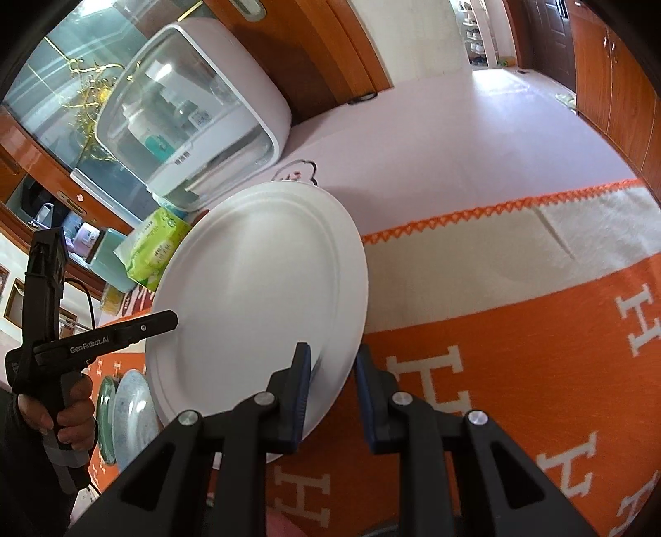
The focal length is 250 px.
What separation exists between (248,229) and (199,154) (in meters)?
0.194

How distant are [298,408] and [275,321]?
8.6 cm

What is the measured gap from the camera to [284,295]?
0.163 meters

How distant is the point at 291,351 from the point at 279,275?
5.6cm

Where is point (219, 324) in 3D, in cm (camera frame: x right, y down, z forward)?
(-8.7, 3.1, 18.2)

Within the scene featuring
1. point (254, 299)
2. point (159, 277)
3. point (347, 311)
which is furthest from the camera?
point (159, 277)

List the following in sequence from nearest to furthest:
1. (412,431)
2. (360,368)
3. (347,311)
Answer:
(412,431) < (360,368) < (347,311)

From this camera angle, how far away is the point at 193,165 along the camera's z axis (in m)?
0.298

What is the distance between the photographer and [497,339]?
125 millimetres

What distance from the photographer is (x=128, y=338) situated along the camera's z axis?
0.467 ft

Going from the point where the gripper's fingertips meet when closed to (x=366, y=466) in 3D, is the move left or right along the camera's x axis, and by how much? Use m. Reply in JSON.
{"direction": "right", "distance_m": 0.020}

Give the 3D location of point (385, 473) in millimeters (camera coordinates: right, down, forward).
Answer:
(32, 113, 118)

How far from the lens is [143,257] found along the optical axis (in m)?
0.324

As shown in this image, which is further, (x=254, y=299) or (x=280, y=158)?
(x=280, y=158)

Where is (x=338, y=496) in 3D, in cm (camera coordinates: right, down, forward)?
(0.5, 13.6, 12.0)

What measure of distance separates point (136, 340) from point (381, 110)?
39.9 cm

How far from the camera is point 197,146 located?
275mm

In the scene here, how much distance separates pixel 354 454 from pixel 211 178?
401 millimetres

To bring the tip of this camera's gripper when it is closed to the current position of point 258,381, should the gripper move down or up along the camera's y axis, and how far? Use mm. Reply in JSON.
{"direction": "down", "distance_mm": 23}

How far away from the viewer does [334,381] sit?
0.360 ft

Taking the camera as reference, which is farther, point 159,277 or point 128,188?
point 128,188

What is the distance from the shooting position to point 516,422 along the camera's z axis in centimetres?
9.8

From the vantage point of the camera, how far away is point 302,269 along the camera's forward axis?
0.538 feet

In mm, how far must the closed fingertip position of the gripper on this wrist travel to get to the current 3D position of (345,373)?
21

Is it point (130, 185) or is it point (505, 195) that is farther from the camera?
point (130, 185)

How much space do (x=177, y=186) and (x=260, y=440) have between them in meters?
0.417

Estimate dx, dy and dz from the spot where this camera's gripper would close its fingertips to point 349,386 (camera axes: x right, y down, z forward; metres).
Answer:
(0.011, 0.029, 0.026)
